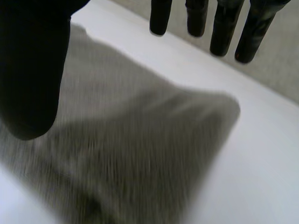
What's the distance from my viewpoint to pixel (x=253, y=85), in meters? 0.570 meters.
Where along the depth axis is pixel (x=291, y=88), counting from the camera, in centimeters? 56.5 centimeters.
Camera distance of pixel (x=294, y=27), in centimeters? 52.5 centimeters.
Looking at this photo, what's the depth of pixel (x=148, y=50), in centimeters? 57.3 centimeters.
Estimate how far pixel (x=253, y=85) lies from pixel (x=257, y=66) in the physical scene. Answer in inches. 2.8 inches.
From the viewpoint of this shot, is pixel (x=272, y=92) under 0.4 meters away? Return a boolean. False
